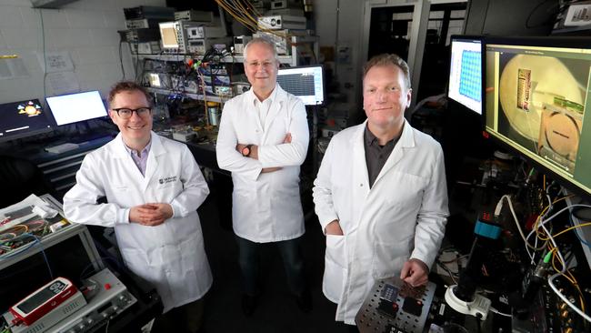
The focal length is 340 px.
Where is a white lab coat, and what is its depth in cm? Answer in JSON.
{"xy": [377, 212], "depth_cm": 131.0}
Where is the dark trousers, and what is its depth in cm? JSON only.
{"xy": [255, 265], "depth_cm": 195.2}
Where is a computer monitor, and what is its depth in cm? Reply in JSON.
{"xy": [465, 72], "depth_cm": 165.1}
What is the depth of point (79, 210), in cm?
141.1
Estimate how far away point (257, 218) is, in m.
1.807
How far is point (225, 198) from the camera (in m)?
2.741
